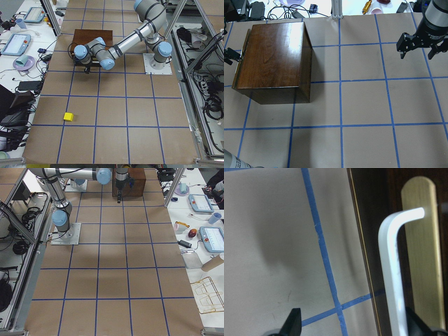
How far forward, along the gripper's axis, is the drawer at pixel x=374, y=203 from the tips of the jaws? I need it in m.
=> 0.064
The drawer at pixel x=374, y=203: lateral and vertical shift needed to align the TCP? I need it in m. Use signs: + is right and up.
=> [0.036, 0.115]
